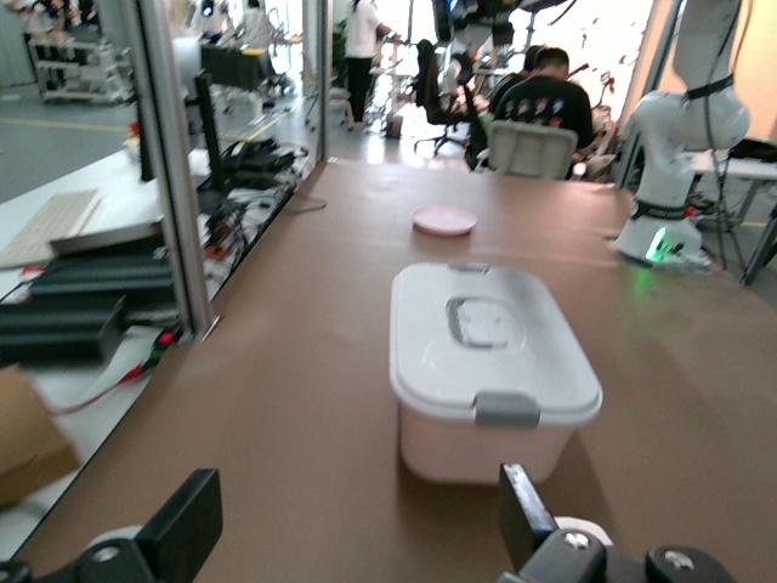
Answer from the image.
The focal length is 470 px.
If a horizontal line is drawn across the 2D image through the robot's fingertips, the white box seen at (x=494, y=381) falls above it.
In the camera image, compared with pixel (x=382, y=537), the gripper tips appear higher.
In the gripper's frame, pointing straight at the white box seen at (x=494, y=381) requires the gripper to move down.
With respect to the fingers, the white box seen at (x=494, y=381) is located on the right.
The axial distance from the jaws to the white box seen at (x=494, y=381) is 33.9 centimetres.
